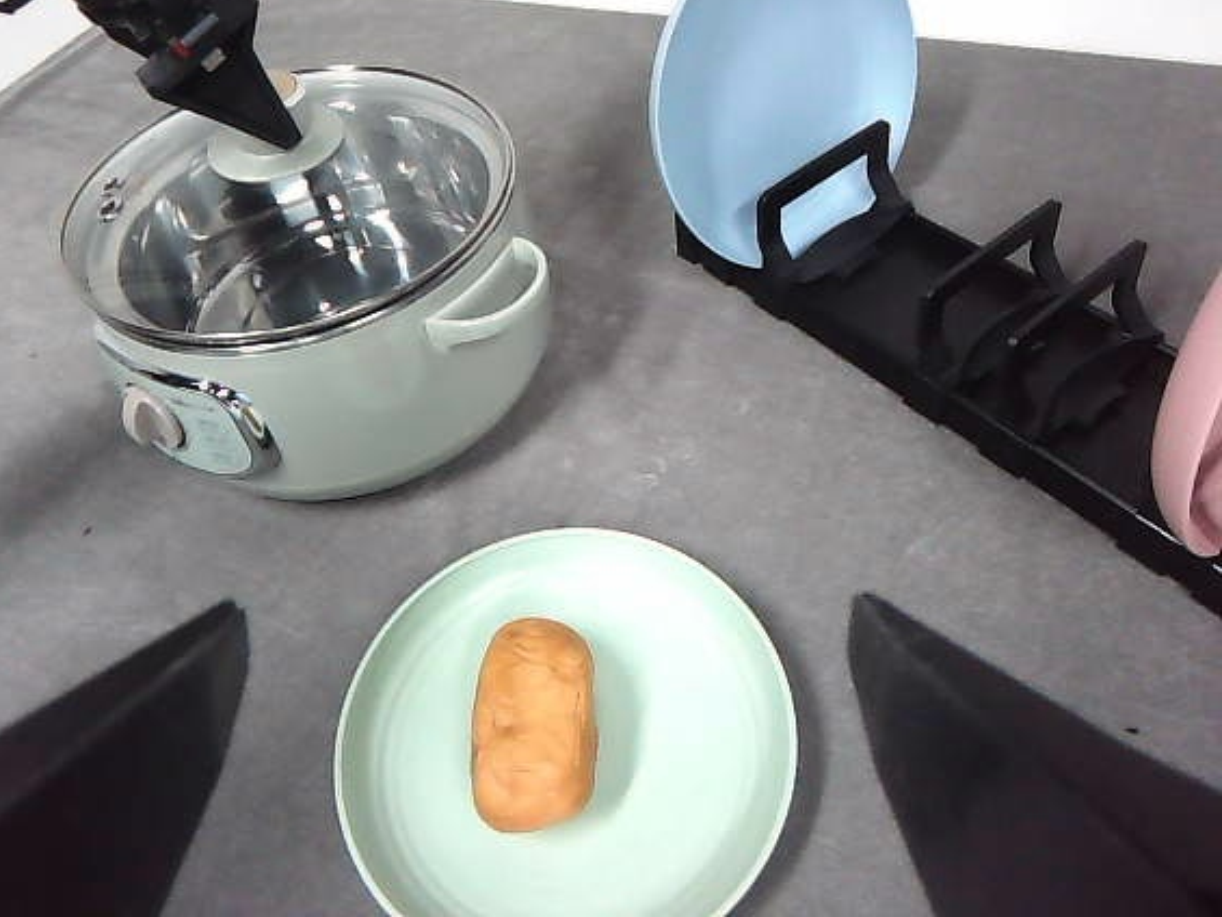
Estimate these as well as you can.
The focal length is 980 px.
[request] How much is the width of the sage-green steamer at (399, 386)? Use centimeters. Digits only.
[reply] 21.0
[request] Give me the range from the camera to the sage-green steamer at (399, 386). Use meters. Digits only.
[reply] 0.481
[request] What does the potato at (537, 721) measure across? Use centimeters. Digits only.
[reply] 5.1
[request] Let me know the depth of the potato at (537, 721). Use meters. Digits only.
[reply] 0.397
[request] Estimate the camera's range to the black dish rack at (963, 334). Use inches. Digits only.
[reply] 21.8
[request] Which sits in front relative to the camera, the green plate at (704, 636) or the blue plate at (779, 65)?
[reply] green plate
